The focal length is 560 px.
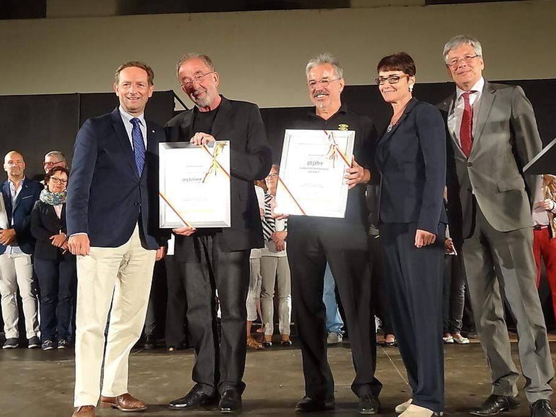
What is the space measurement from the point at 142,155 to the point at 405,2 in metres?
5.72

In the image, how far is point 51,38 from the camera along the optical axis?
7547 mm

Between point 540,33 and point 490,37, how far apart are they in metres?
0.63

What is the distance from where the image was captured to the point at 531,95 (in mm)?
6538

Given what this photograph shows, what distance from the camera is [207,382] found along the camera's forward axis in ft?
8.52

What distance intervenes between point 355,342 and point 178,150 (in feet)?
3.87

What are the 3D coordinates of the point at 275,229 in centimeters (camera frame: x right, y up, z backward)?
(-2, -19, -505)

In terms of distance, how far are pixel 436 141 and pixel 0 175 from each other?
17.7 feet

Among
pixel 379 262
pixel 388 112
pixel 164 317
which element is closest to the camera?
pixel 379 262

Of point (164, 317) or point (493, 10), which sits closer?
point (164, 317)

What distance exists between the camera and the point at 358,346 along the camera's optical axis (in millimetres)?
2470

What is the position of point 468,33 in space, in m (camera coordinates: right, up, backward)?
(2.45, 2.24, -7.09)

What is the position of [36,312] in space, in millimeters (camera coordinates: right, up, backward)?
(-2267, -976, -5277)

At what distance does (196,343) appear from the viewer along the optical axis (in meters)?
2.63

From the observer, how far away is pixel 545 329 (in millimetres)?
2349

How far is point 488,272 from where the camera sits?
2551 mm

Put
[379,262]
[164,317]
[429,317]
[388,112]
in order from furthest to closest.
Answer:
[388,112], [164,317], [379,262], [429,317]

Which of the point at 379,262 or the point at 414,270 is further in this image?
the point at 379,262

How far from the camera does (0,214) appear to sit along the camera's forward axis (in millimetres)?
5296

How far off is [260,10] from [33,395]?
5.88 m

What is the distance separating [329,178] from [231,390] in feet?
3.42

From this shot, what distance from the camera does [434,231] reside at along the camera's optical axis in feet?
7.28
